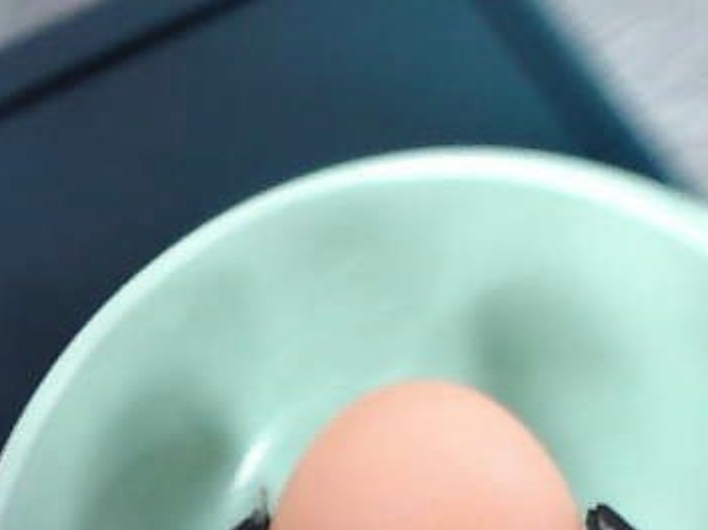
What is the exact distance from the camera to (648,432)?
0.156m

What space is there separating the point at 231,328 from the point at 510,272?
0.152ft

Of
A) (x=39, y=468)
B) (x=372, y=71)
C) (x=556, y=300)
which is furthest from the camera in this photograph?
(x=372, y=71)

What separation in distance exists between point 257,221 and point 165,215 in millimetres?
67

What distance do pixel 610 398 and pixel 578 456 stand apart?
14mm

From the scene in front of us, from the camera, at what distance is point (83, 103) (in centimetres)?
20.2

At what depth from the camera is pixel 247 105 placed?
20.2cm

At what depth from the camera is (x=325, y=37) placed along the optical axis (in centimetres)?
20.7

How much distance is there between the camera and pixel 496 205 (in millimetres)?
139

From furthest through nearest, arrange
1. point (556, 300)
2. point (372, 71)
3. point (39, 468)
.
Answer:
point (372, 71), point (556, 300), point (39, 468)

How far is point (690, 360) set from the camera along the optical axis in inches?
5.73

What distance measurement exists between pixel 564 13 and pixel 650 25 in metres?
0.021

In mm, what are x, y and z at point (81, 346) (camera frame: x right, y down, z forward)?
(-38, 11, 130)

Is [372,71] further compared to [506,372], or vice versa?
[372,71]

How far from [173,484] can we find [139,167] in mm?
74

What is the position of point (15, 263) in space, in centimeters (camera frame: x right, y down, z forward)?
(-6.7, 0.0, 19.1)

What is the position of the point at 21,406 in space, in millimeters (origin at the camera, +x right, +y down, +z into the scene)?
(-63, 27, 181)

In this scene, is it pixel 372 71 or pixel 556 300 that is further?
pixel 372 71

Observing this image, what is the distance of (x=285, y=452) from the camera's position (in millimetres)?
170

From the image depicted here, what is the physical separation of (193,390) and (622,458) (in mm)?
77

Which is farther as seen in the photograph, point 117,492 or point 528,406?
point 528,406

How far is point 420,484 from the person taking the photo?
0.350 feet

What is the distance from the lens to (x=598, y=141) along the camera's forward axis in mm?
200
